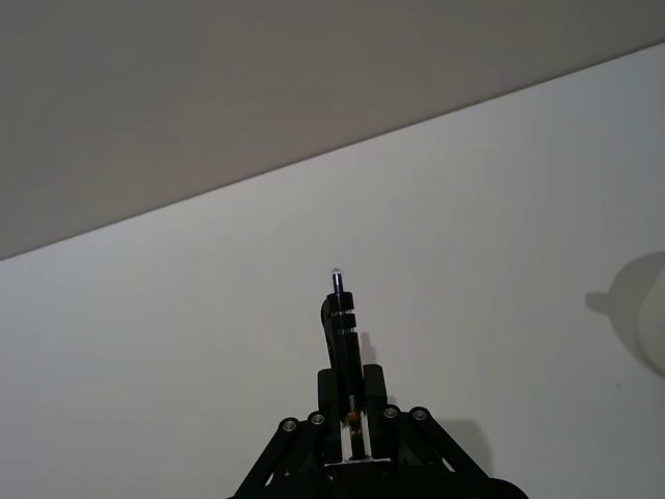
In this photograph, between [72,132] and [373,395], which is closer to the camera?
[373,395]

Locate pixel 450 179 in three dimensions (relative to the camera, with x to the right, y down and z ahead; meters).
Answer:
(0.094, -0.052, 0.332)

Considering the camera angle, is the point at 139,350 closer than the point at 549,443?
No

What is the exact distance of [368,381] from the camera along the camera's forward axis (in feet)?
0.53

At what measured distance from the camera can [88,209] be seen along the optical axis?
35.7cm

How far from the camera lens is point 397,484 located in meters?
0.11

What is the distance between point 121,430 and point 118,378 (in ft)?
0.12

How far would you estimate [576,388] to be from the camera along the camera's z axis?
9.13 inches

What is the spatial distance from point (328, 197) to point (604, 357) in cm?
22.1

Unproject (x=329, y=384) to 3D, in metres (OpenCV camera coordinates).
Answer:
(-0.002, 0.055, 0.161)

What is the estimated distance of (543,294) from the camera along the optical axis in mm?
266

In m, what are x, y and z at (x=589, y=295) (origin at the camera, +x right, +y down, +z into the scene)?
(0.164, 0.034, 0.260)

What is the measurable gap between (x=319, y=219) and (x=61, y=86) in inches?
8.02

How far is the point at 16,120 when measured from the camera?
0.942 feet

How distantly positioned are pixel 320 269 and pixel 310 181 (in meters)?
0.09

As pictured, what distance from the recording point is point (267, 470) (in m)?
0.13

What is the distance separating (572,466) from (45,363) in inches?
13.91

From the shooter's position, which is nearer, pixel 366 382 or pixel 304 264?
pixel 366 382

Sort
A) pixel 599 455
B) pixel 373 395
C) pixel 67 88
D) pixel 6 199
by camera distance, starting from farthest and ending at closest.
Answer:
1. pixel 6 199
2. pixel 67 88
3. pixel 599 455
4. pixel 373 395

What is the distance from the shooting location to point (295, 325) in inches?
11.26

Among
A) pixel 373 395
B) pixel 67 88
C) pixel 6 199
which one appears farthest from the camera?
pixel 6 199

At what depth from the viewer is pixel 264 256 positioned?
322mm

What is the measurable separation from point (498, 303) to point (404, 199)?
10.9cm
